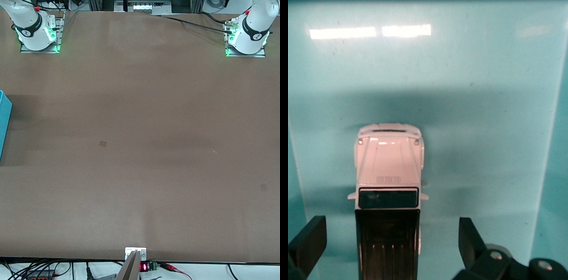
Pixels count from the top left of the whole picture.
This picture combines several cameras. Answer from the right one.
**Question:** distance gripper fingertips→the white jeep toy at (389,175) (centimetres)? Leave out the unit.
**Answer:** 3.9

